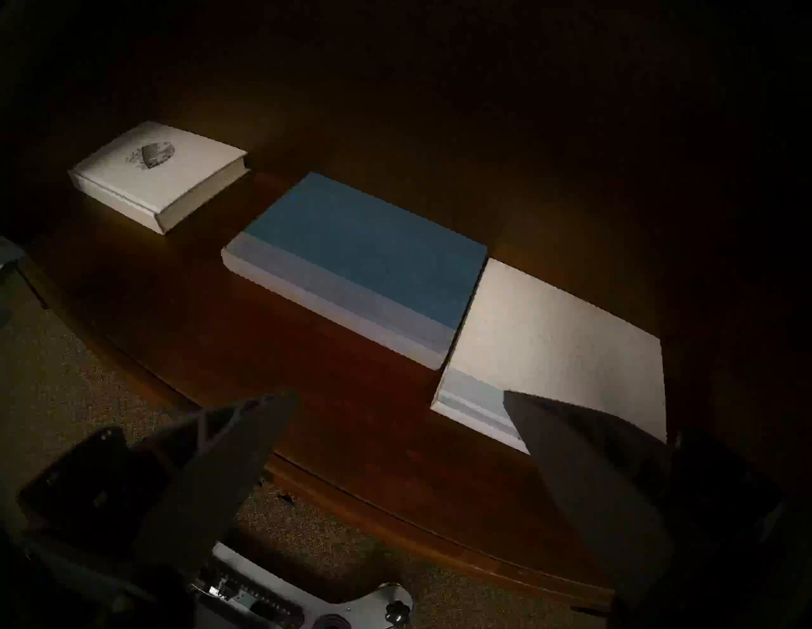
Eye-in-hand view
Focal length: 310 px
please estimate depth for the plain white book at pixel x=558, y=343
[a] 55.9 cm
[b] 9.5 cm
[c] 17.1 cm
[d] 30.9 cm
d
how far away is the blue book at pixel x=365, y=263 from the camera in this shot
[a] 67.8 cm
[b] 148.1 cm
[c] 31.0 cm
c
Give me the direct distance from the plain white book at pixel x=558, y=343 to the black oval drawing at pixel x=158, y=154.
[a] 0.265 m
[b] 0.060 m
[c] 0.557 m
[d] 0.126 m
c
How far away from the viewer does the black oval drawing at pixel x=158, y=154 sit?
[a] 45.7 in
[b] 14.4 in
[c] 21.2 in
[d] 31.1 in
b
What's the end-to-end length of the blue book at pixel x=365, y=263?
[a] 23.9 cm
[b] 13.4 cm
a
